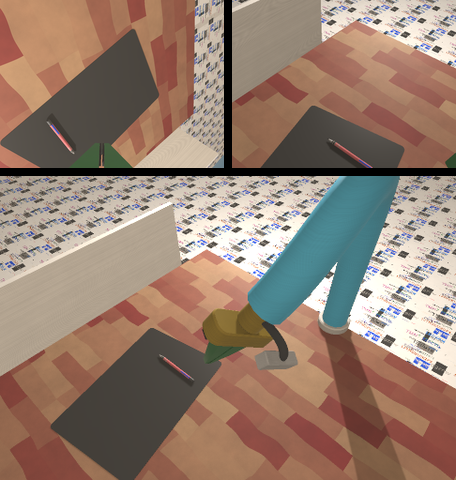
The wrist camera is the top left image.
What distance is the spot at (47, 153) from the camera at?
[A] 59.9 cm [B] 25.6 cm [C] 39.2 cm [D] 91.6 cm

C

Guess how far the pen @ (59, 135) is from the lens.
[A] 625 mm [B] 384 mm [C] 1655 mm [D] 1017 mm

B

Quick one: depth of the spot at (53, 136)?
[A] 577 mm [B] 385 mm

B

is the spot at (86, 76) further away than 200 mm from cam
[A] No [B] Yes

B

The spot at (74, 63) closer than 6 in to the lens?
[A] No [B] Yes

A

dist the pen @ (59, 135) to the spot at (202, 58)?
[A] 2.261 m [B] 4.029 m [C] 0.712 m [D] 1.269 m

A

